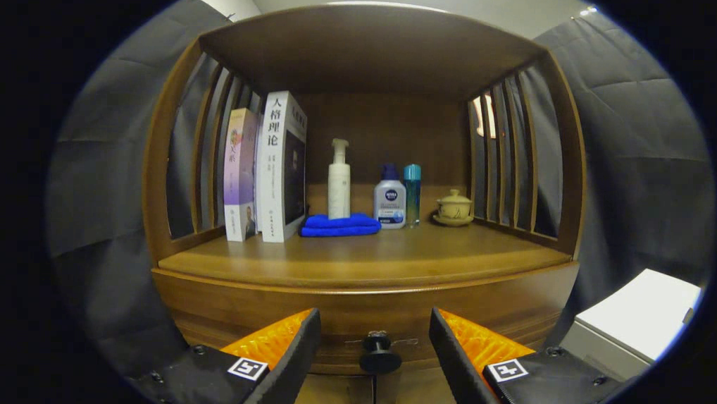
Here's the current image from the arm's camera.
What's the distance to the drawer knob located at 379,353 from the camera position, in centimetres? Roughly is fine. Number only. 15
Which is nearer in depth, point 223,322 or point 360,88? point 223,322
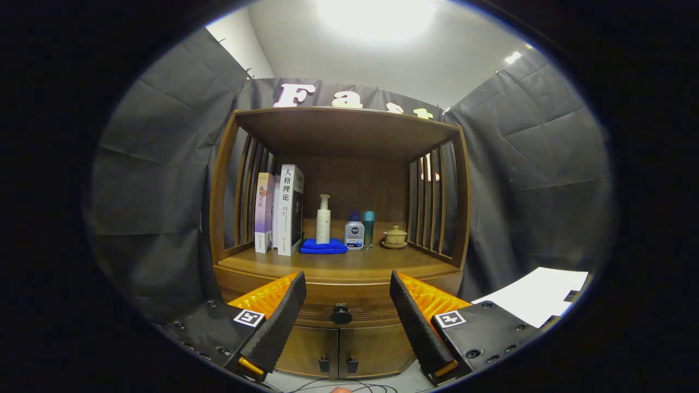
What's the distance to the lidded tea bowl located at 395,237 from the camera position, in centimetres? Roughly is fine. Number only. 57
Which is nearer in depth, the wooden countertop located at 350,263 or the folded blue cloth located at 323,246? wooden countertop
